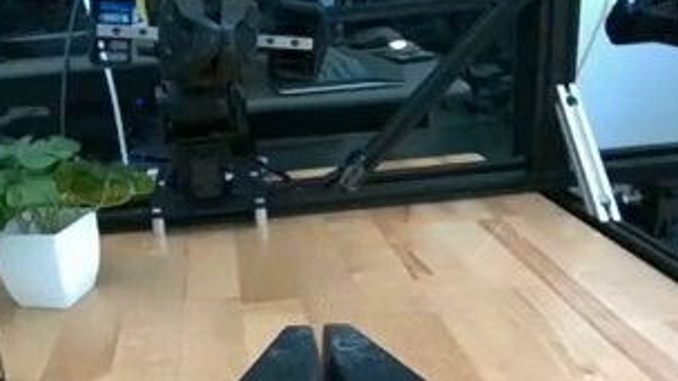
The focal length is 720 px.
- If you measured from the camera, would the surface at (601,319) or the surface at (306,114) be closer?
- The surface at (601,319)
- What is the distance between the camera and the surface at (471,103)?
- ~88.7 cm
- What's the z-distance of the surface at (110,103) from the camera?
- ~105.1 cm
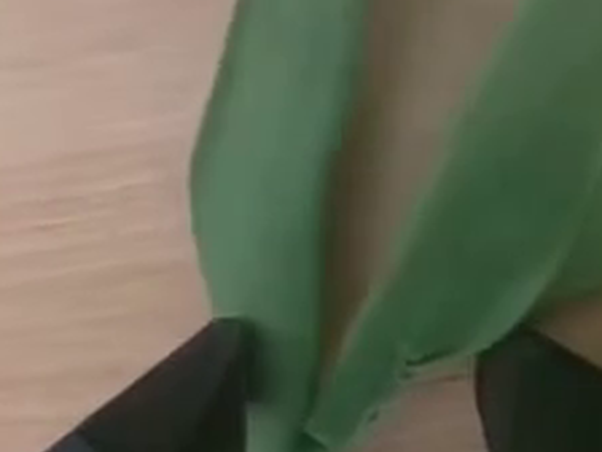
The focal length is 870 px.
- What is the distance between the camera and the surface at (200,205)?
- ~10.3 cm
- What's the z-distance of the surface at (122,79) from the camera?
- ~11.7 cm
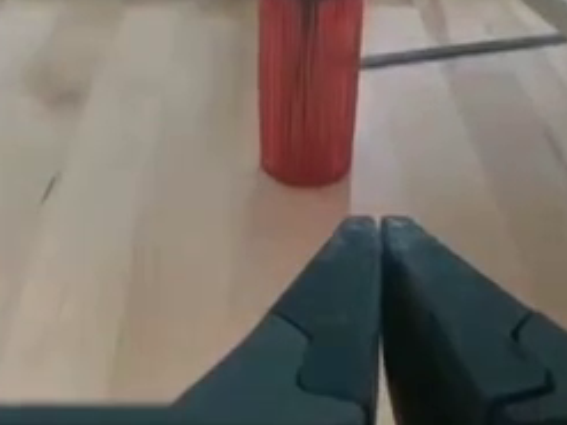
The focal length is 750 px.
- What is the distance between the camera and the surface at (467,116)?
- ~46.2 cm
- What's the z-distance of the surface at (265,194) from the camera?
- ~40.3 cm
